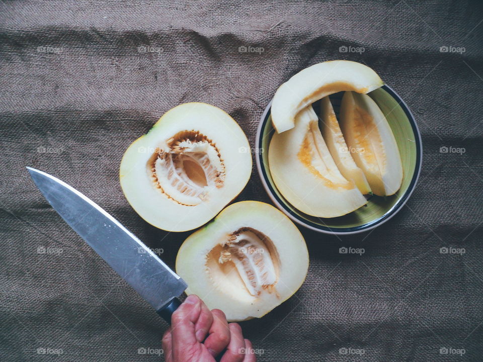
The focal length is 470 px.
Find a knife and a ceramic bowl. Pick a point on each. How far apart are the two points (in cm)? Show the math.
Knife: at (114, 245), depth ≈ 47.6 cm
Ceramic bowl: at (375, 202), depth ≈ 53.5 cm
Gap across the image ≈ 28.1 cm
Depth gap = 53.5 - 47.6 = 5.9 cm
Total distance = sqrt(gap across the image^2 + depth gap^2) = sqrt(28.1^2 + 5.9^2) = 28.7 cm
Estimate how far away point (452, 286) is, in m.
0.57
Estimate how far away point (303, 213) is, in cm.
52.0
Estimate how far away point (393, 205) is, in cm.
52.2
